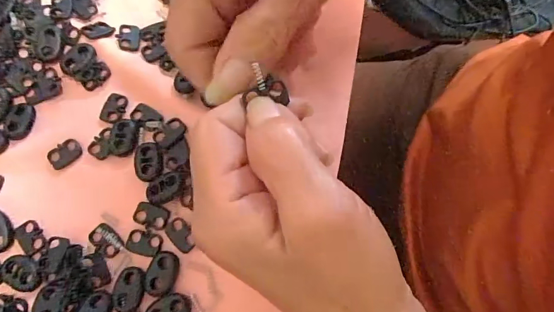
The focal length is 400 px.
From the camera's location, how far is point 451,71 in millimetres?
573

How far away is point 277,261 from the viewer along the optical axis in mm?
133

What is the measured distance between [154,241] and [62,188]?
0.061 m

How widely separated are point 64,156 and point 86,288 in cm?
7.3

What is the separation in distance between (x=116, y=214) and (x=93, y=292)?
1.56 inches

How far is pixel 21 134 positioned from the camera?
0.223 metres

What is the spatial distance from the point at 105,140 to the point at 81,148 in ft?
0.049

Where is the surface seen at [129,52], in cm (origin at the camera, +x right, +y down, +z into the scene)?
(-8.8, -6.2, 23.8)

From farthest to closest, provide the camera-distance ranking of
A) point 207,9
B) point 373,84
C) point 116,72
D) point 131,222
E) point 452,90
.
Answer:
point 373,84 > point 452,90 > point 116,72 > point 131,222 > point 207,9

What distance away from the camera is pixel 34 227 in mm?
210

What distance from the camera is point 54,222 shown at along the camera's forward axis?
8.30 inches

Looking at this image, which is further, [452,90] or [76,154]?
[452,90]

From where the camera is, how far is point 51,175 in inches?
8.61

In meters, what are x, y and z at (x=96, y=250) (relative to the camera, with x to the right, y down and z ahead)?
(-0.093, 0.048, 0.204)

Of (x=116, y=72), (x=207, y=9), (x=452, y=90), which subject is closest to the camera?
(x=207, y=9)

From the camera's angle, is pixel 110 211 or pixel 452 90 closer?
pixel 110 211

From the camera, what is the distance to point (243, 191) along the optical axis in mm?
138

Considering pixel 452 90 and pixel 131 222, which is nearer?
pixel 131 222

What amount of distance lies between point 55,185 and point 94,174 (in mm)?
22

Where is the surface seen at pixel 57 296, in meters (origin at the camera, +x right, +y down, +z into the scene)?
(-0.107, 0.069, 0.194)

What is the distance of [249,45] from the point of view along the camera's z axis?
156mm

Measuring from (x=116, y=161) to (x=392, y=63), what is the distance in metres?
0.471

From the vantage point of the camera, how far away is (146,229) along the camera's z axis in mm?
207
